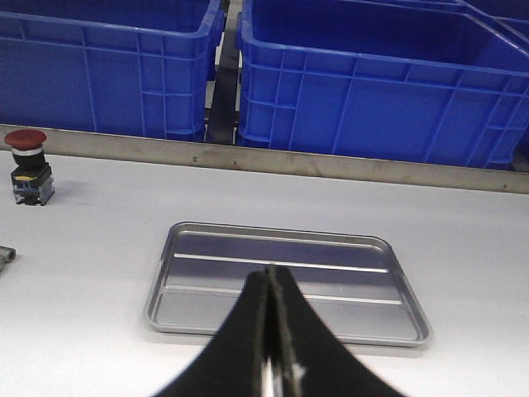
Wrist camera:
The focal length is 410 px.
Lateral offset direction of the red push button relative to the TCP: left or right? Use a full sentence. To bring the tool in line with the red push button, nudge it left.
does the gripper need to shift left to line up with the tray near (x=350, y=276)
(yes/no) No
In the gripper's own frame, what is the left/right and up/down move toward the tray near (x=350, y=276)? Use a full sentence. The gripper should go 8.2 cm to the right and 15.0 cm down.
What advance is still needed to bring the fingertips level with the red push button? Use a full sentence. The forward offset of the red push button from the gripper's fingertips along the gripper's pointing direction is 31.4 cm.
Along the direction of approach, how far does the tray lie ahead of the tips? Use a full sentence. To be level with the tray, the gripper must still advance 24.8 cm.
